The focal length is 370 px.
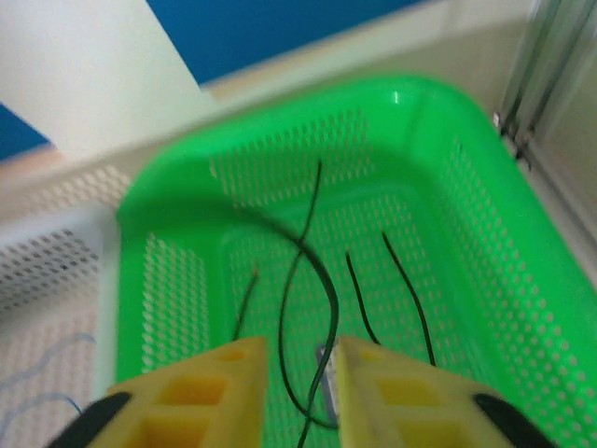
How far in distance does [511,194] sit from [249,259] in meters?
0.211

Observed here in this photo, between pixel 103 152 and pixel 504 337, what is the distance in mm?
327

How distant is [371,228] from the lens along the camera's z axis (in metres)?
0.315

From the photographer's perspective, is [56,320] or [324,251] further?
[56,320]

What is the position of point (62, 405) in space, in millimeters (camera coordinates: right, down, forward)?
(-201, 156, 312)

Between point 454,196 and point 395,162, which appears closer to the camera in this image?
point 454,196

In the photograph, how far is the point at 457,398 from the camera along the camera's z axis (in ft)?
0.208

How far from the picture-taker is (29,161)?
0.289 m

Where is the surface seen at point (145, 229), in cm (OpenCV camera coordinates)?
(-11.4, 0.4, 27.6)

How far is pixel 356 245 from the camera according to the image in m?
0.312

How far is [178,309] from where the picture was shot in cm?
27.7

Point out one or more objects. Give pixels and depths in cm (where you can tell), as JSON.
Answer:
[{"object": "black cable", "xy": [322, 271]}, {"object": "small grey label", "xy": [324, 373], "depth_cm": 27.3}]

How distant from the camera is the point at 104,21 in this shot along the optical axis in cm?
21.5

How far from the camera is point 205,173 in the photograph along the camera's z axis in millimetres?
299

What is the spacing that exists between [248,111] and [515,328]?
0.785 feet

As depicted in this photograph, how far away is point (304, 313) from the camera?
0.298 m

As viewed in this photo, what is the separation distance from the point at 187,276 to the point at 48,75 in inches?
6.66

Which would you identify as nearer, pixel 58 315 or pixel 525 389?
pixel 525 389
